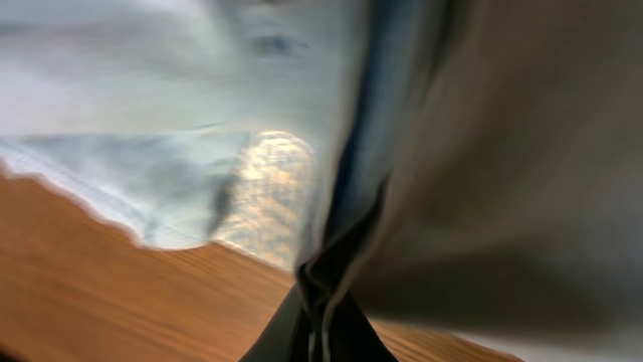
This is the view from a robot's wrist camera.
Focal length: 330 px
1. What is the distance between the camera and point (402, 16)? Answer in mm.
81mm
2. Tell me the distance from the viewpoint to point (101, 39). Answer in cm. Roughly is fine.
11cm
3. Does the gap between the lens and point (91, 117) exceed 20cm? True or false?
False
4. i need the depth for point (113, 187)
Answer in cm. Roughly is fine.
15cm
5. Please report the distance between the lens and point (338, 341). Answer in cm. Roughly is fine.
6cm
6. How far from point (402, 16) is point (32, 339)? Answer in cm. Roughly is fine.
38cm
